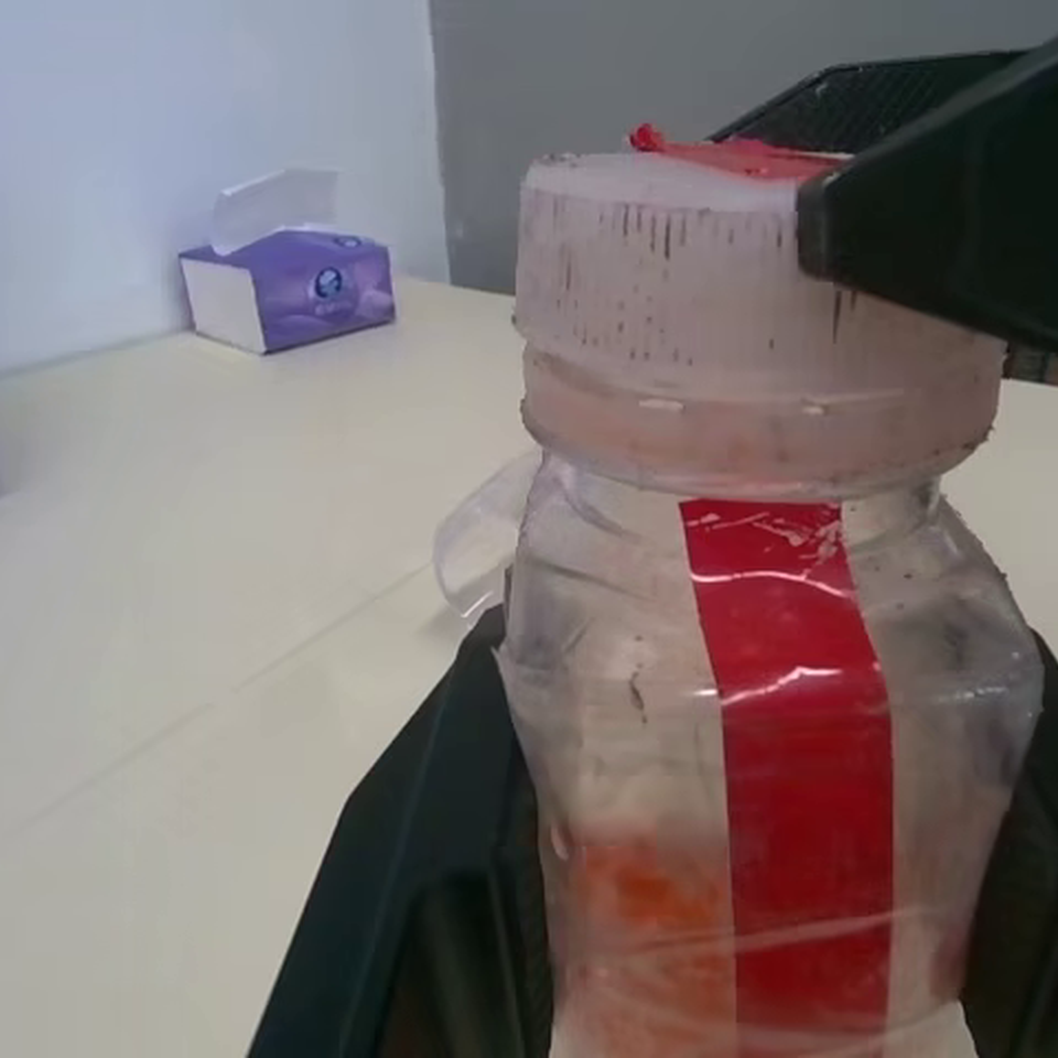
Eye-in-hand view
How wide is the tissue box at (296, 287), for grasping purposes (mm)?
=> About 82 millimeters across.
What is the length of the tissue box at (296, 287) at its widest or tallest, whichever is longer (mm)?
=> 143 millimeters end to end.
What's the depth to the tissue box at (296, 287) (mm)?
=> Close to 608 millimeters.
